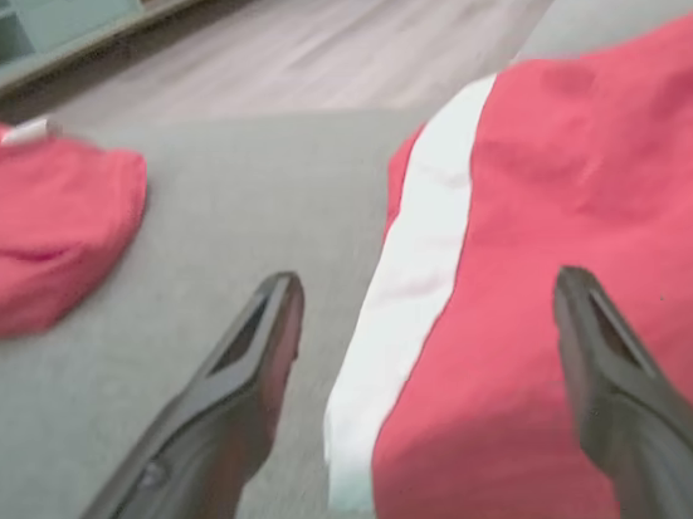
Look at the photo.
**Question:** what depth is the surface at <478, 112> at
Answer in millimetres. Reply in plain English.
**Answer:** Looks like 269 millimeters.

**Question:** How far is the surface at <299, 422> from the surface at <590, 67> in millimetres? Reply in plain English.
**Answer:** They're about 179 millimeters apart.

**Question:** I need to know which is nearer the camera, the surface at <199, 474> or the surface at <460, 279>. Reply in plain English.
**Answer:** The surface at <199, 474>.

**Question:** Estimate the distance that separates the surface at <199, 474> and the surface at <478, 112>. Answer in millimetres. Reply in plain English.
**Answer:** Roughly 223 millimeters in a straight line.

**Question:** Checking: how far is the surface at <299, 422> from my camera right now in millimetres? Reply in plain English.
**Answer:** It's 208 millimeters away.

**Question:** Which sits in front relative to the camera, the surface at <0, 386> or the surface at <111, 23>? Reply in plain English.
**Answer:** That would be the surface at <0, 386>.

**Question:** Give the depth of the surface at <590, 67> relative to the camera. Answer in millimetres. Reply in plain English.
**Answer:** It's about 242 millimeters away.

